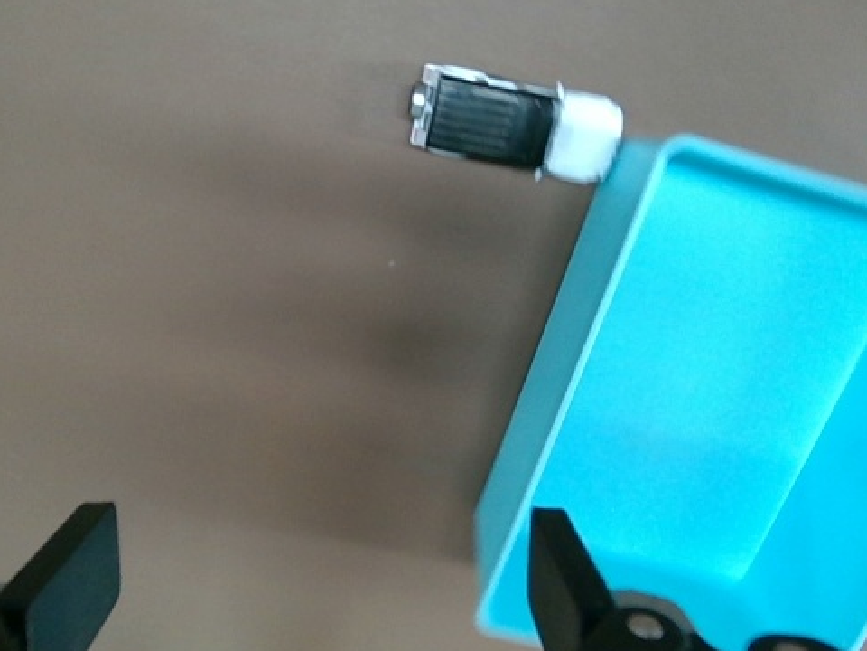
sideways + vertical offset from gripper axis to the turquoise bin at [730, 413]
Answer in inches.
right: 10.5, down: 3.2
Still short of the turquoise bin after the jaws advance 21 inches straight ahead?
no
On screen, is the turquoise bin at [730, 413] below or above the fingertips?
above
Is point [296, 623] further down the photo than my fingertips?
yes
